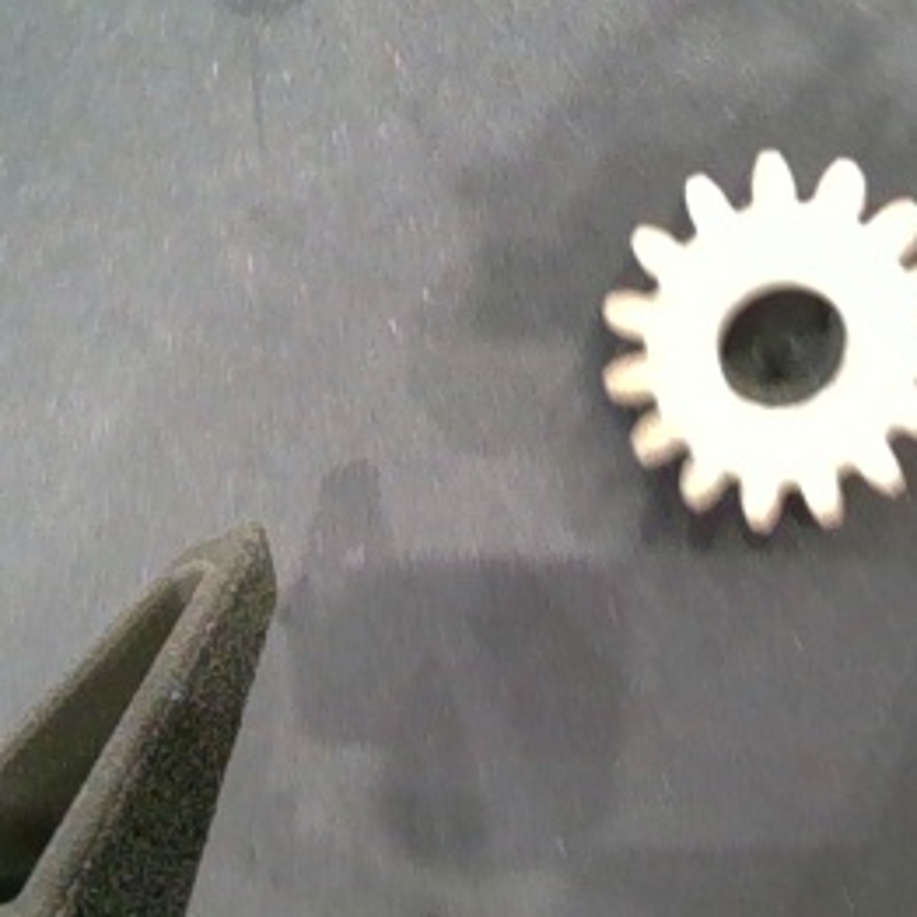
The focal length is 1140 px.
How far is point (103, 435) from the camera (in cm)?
16.9
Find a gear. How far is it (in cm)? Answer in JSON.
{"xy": [782, 365], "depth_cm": 15.1}
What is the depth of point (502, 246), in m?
0.15
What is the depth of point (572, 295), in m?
0.15
